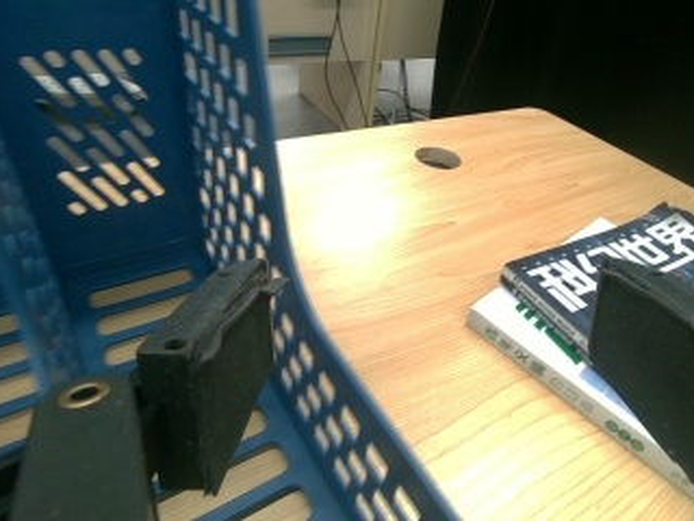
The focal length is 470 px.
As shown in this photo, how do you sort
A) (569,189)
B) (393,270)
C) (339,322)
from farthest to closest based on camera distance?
1. (569,189)
2. (393,270)
3. (339,322)

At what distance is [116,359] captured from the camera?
0.26 meters

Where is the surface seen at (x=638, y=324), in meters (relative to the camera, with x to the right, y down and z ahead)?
(0.053, 0.012, 0.081)

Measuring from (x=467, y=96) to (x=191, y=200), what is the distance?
139.7 cm

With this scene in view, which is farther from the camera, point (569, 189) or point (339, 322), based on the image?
point (569, 189)

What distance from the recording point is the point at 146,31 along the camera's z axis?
0.751 ft

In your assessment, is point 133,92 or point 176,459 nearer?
point 176,459

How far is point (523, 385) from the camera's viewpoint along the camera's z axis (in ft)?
0.88

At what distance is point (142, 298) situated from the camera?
29.1 centimetres

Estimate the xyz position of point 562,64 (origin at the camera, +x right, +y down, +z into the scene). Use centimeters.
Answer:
(69.9, -63.6, 146.4)

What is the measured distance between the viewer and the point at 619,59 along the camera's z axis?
127.5 cm

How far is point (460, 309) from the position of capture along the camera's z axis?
313mm

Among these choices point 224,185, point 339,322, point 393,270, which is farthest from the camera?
point 393,270

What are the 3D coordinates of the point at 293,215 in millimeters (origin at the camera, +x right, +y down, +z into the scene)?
(-42, -36, 382)

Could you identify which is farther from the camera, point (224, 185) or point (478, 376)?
point (478, 376)

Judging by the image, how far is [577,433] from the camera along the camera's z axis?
0.805ft

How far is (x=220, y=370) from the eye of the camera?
0.07m

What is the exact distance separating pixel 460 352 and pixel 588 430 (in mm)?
81

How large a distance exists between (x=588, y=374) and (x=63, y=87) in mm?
307

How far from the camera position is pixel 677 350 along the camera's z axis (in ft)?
0.23

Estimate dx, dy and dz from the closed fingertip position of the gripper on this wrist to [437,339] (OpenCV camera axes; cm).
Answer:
(3.8, 4.3, 17.9)

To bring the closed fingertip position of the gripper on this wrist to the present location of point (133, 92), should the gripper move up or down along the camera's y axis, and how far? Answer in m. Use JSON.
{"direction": "up", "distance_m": 0.092}

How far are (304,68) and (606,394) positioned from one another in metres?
2.05

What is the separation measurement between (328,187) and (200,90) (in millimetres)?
206

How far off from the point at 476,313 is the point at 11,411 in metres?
0.25

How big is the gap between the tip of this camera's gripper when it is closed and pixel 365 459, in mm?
85

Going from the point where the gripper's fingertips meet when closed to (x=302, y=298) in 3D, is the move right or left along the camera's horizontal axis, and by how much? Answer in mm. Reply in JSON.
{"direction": "left", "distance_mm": 35}
